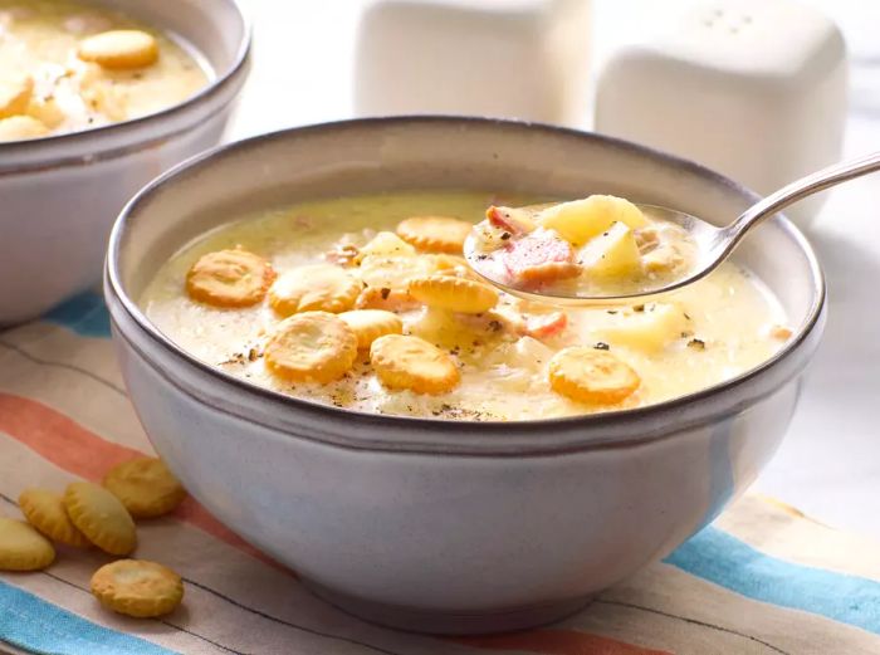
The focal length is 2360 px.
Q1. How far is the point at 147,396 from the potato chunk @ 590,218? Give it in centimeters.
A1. The estimated distance from the potato chunk @ 590,218 to the point at 147,396 is 10.8 centimeters.

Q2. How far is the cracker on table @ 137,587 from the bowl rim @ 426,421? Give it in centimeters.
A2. The estimated distance from the bowl rim @ 426,421 to the cracker on table @ 137,587 is 9.1 centimeters.

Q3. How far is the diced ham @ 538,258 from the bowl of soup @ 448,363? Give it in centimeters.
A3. The estimated distance from the bowl of soup @ 448,363 to the diced ham @ 538,258 is 3.5 centimeters.

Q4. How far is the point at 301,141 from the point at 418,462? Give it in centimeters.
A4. The estimated distance from the point at 418,462 to the point at 301,141 is 14.8 centimeters.

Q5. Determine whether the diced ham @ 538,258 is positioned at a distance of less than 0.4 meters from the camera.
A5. no

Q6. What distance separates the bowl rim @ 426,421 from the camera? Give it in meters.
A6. The distance from the camera to the bowl rim @ 426,421 is 0.444 meters.

